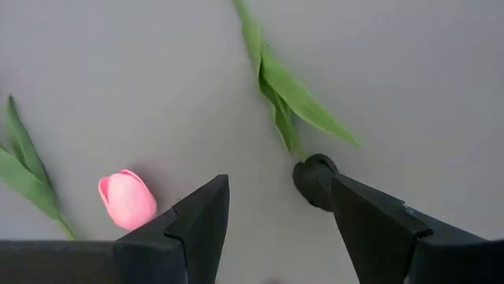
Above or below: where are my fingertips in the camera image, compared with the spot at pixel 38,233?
The fingertips appear above the spot at pixel 38,233 in the camera image.
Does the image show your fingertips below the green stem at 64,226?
No.
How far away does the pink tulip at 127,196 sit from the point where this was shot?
The pink tulip at 127,196 has a depth from the camera of 18.7 cm.
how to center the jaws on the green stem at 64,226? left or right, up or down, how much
Getting the TCP in line with the green stem at 64,226 takes 16.5 cm left and 7.7 cm down.
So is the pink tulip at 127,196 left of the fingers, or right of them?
In this image, the pink tulip at 127,196 sits on the gripper's left.
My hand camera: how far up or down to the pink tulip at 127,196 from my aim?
In the eye-in-hand camera, the up/down gap between the gripper's aim and the pink tulip at 127,196 is 4.5 cm down.
